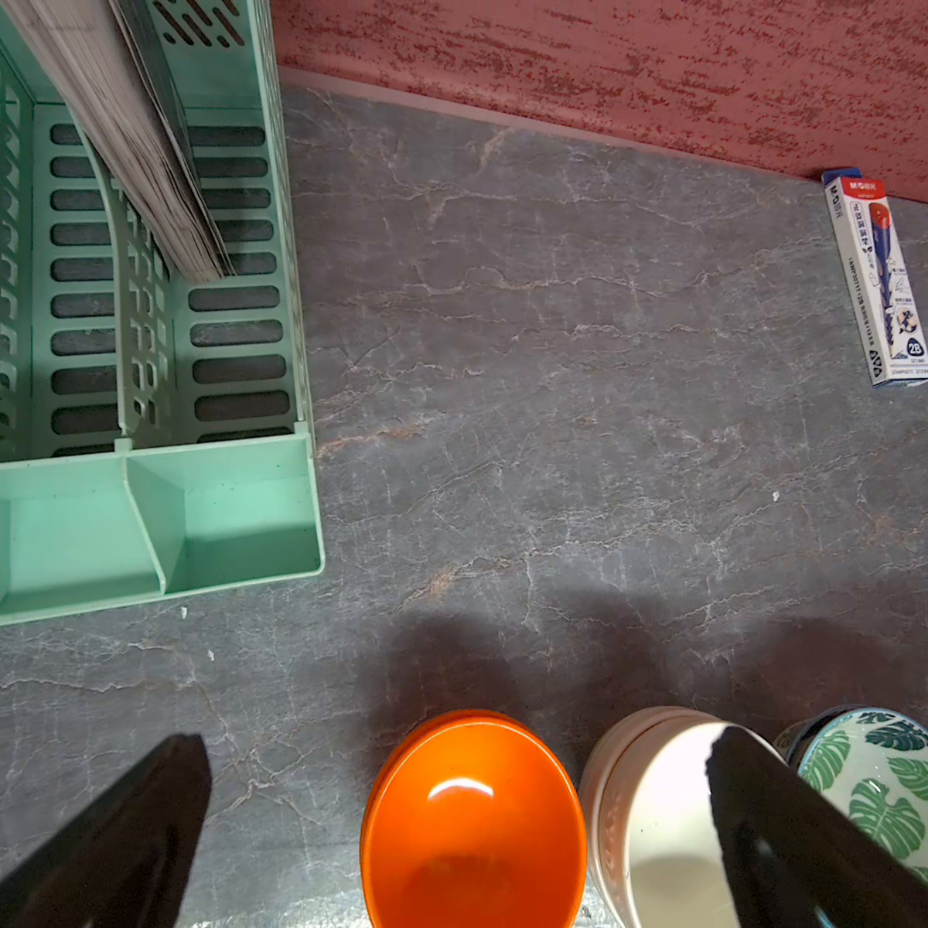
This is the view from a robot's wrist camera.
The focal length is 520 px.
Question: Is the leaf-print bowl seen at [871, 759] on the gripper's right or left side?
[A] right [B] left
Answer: A

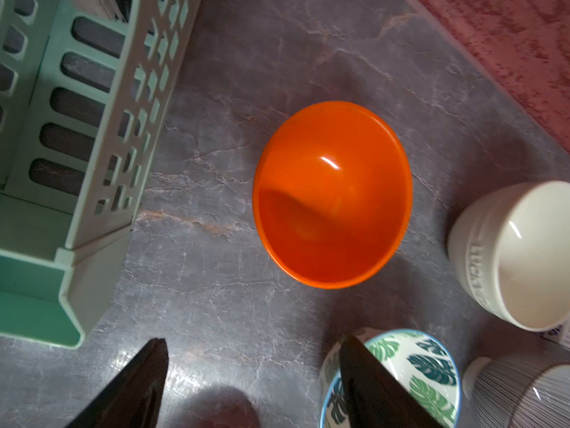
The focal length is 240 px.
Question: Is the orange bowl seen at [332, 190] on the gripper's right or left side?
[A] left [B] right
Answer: B

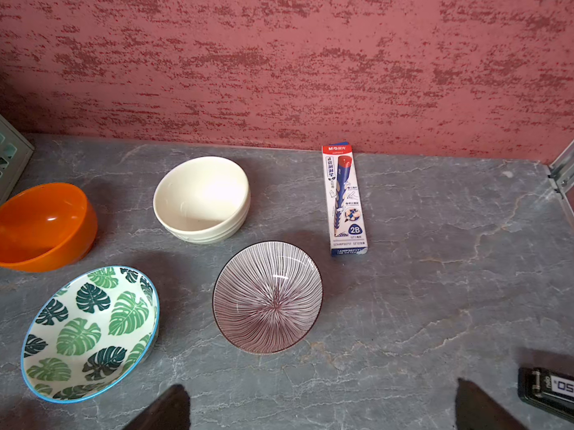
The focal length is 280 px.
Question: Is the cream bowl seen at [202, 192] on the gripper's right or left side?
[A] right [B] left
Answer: B

